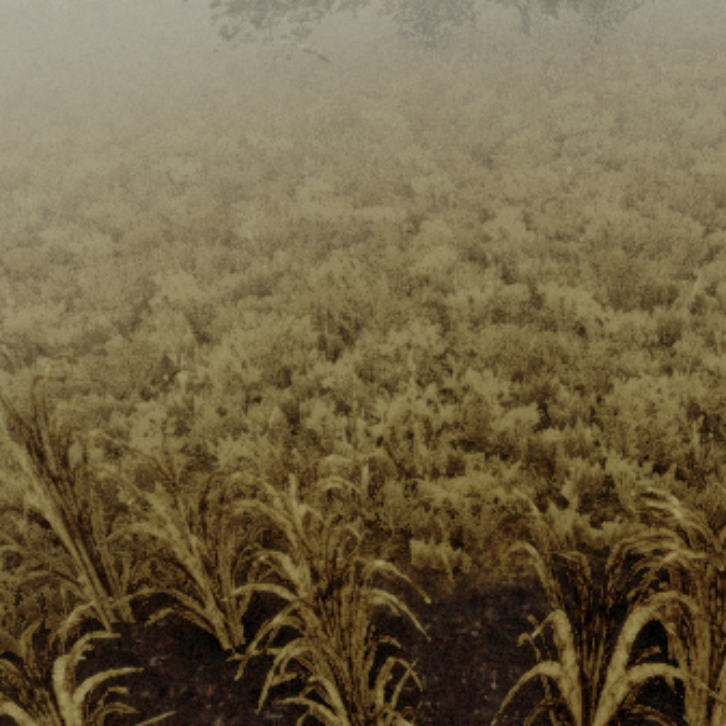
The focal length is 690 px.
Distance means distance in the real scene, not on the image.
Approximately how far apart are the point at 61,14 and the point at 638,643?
1311 inches

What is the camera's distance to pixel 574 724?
129 inches

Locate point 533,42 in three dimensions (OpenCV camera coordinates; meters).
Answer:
(5.08, -9.67, 19.07)

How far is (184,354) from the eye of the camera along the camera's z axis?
7.07 meters

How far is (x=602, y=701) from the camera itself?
3.07 meters

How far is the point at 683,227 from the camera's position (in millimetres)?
7463

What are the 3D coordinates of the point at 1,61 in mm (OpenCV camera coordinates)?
(-12222, -10492, 24510)

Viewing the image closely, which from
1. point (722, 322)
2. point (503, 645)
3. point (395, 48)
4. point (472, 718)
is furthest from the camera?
point (395, 48)

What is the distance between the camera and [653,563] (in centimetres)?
281

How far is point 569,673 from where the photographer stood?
3028 mm

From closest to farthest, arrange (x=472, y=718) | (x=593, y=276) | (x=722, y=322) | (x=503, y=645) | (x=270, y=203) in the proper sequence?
1. (x=472, y=718)
2. (x=503, y=645)
3. (x=722, y=322)
4. (x=593, y=276)
5. (x=270, y=203)

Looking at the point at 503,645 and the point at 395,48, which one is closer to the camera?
the point at 503,645

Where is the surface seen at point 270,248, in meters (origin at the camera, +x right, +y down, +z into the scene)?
(-1.19, -1.57, 9.34)

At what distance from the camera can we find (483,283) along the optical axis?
7.42 meters

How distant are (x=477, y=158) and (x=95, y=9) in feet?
83.6

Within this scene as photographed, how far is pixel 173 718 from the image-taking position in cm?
443

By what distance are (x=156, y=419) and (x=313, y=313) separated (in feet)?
6.11

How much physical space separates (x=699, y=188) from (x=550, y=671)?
7.52m

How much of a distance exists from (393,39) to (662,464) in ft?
62.8

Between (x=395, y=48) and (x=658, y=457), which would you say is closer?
(x=658, y=457)

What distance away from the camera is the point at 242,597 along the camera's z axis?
14.7ft

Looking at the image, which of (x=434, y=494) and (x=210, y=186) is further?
(x=210, y=186)

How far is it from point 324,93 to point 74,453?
41.9ft
